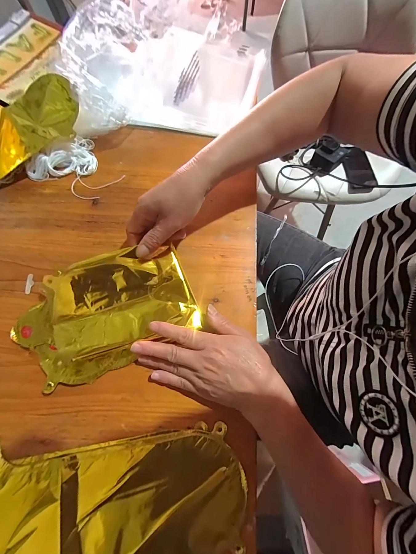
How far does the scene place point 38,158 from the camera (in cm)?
35.9

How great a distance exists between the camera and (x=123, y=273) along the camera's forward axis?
30.4cm

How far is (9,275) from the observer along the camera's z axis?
325mm

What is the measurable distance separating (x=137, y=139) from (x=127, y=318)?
1.008ft

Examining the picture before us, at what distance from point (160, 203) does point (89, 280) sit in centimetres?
13.6

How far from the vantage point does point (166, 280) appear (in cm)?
31.2

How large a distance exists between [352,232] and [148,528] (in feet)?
4.080

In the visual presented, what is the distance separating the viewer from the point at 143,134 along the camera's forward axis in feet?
1.312

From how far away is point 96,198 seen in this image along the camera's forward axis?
0.363 metres

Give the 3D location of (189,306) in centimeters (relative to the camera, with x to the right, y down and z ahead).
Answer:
(-2.4, 3.9, 30.6)

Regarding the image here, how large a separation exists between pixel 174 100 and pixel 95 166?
0.186 metres

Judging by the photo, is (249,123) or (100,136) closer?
(249,123)

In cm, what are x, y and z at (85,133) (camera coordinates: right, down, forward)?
(-20.1, -23.5, 38.1)

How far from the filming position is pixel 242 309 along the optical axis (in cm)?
32.0

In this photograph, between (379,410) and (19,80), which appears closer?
(379,410)

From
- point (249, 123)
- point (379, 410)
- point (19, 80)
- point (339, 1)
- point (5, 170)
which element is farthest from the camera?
point (339, 1)

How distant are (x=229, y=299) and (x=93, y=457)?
0.796 ft

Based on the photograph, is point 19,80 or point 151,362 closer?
point 151,362

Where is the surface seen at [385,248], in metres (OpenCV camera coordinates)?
(0.193, -0.031, 0.253)

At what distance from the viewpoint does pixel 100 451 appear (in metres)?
0.265

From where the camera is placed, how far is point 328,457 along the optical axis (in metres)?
0.258

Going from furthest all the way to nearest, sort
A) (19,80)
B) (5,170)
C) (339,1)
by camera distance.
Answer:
(339,1) > (19,80) > (5,170)

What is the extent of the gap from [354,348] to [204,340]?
172mm
